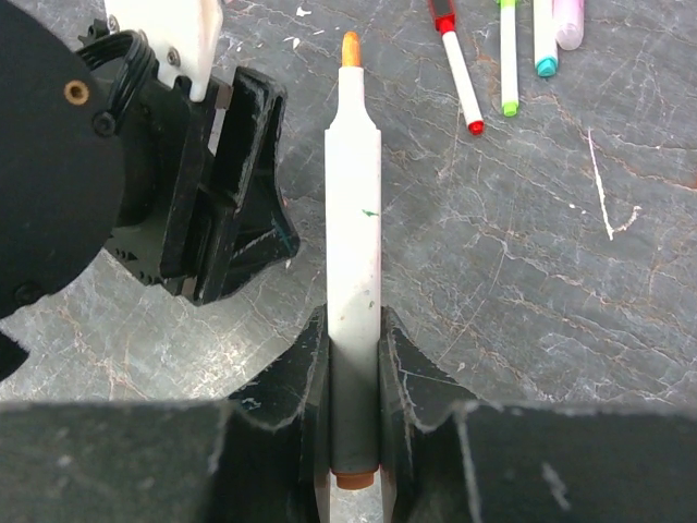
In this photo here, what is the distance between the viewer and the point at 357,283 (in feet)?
0.360

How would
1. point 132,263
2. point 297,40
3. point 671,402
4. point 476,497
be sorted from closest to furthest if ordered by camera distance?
point 476,497 < point 132,263 < point 671,402 < point 297,40

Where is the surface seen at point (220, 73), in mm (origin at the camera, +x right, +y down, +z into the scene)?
(-90, -133, 335)

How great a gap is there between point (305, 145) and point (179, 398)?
175mm

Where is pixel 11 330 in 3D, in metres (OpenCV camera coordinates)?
(-0.225, 0.046, 0.318)

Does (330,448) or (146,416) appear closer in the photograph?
(146,416)

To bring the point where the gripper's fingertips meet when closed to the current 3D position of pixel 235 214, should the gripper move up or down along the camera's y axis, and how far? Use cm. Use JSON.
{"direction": "up", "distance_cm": 3.6}

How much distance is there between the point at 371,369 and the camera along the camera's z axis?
112 mm

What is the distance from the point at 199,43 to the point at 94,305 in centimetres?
21.8

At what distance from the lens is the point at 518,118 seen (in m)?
0.284

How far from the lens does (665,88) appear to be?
270 mm

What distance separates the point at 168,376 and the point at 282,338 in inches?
2.96

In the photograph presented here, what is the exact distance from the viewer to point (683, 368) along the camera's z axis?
0.769 ft

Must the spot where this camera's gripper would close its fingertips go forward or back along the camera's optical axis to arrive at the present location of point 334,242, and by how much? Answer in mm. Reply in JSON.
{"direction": "back", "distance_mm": 40}

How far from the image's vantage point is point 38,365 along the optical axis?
30.8cm

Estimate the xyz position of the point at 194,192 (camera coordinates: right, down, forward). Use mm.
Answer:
(-58, -26, 180)

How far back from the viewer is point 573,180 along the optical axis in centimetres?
26.8

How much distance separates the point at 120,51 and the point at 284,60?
174mm

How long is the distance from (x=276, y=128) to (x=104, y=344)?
0.659ft

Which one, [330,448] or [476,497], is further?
[330,448]

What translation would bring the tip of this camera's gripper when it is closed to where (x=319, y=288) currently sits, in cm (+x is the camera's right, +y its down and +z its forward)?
(-2.0, -0.1, 13.3)

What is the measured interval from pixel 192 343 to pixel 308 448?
0.245 meters

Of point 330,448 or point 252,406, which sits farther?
point 330,448

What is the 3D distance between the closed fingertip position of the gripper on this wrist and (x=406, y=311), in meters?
0.124

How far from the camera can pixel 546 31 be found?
282mm

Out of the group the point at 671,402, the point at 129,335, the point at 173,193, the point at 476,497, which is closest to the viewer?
the point at 476,497

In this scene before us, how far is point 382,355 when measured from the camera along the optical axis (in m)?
0.103
